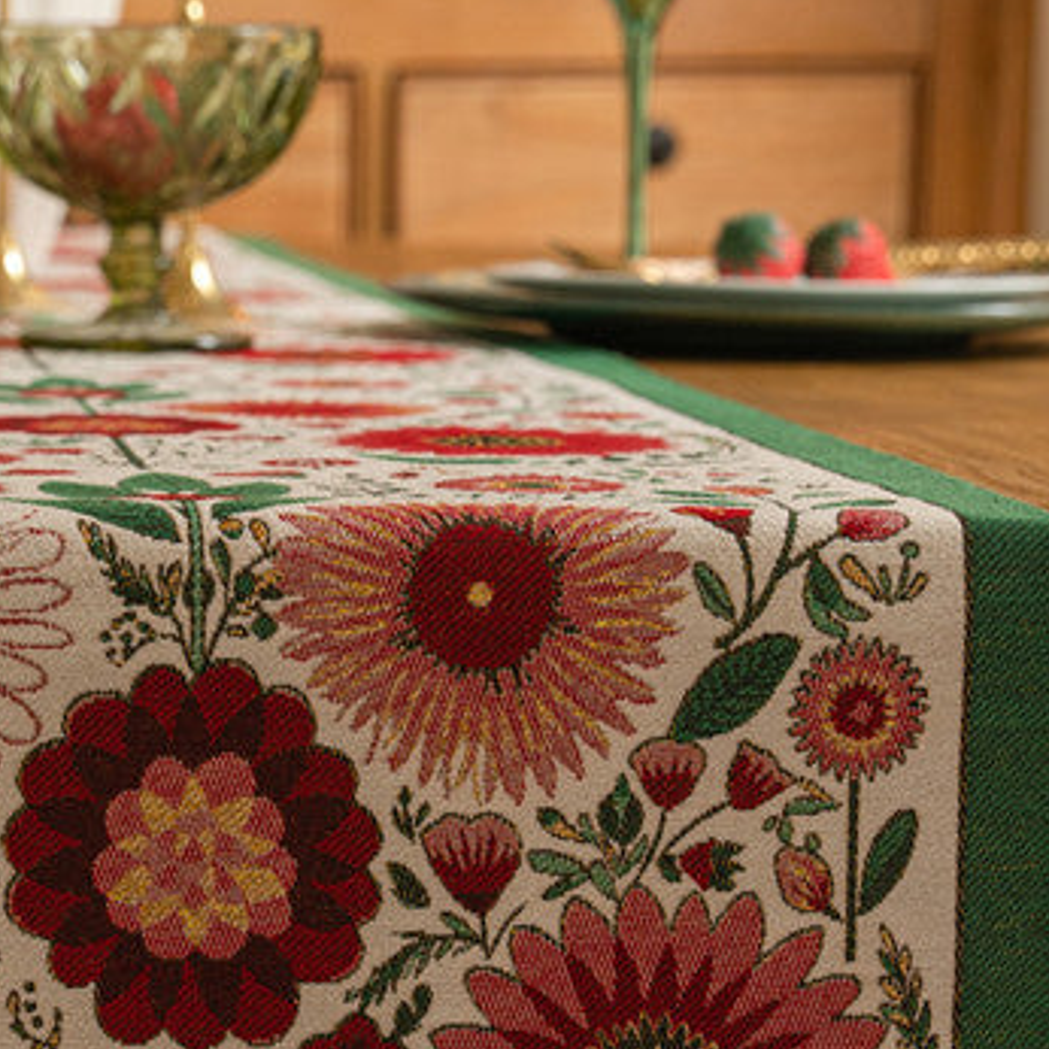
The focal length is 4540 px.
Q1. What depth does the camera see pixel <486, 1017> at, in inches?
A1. 35.0 inches

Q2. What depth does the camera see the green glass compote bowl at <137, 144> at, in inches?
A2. 46.7 inches

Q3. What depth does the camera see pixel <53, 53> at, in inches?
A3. 45.9 inches

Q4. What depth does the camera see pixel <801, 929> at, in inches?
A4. 35.2 inches

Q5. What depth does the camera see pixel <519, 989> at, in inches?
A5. 35.0 inches

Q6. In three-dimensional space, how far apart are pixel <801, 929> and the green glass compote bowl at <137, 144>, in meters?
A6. 0.390 meters

